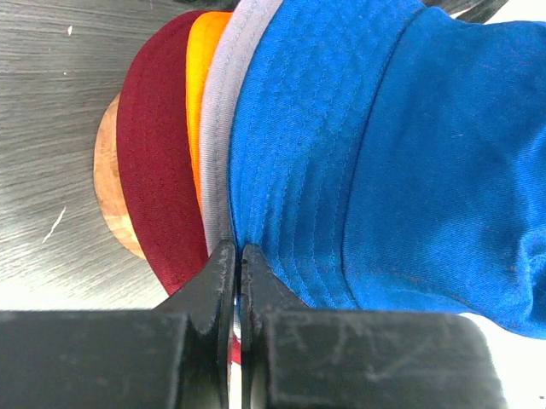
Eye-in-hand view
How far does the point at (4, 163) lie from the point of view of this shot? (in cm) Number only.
19.2
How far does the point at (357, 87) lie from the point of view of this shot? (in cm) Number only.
15.5
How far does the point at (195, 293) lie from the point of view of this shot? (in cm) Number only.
8.9
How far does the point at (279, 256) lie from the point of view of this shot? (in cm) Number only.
14.9
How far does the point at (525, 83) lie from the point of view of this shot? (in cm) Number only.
13.8
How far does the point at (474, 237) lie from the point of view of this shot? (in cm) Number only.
13.1
